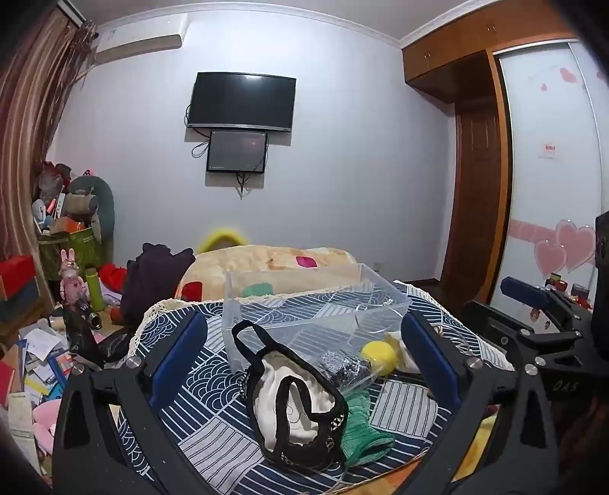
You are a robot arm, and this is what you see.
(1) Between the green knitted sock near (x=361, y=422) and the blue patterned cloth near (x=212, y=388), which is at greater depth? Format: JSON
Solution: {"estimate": "blue patterned cloth"}
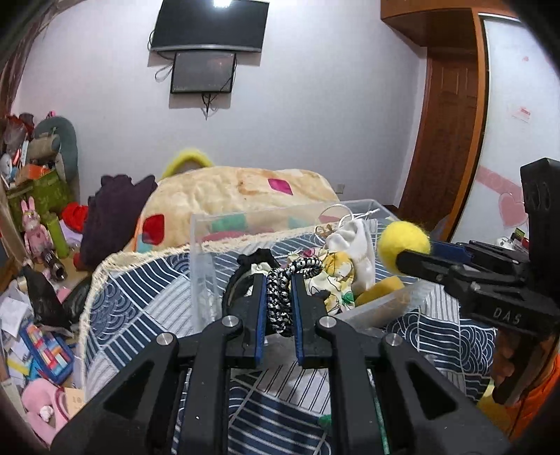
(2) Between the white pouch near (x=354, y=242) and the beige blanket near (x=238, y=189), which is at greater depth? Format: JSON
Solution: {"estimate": "beige blanket"}
